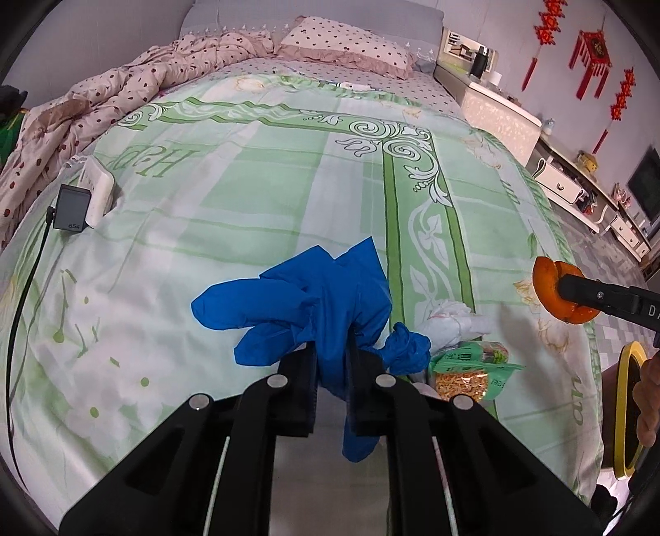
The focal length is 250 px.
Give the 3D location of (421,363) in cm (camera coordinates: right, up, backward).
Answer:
(4.6, -4.9, -11.7)

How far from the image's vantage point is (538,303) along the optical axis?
0.229 m

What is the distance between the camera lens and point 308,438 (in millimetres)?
145

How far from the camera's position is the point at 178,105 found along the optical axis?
1.324 ft

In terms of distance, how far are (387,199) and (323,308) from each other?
237 mm

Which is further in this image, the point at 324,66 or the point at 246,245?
the point at 324,66

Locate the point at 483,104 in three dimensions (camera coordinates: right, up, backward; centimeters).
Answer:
(67.6, 72.3, -80.0)

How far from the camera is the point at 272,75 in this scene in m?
0.542

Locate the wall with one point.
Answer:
(578,32)

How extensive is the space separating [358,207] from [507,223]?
0.229 m

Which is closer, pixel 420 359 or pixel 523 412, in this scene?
pixel 420 359

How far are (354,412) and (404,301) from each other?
6.93 inches

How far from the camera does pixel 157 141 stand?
0.335 m

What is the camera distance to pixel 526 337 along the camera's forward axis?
0.681ft

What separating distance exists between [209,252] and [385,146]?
1.069 ft

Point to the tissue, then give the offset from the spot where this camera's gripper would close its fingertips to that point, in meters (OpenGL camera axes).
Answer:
[449,325], offset (0.092, -0.010, -0.048)

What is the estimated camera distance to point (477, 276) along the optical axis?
254 mm

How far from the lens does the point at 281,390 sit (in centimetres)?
7.1

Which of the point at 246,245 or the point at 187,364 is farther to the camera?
the point at 246,245
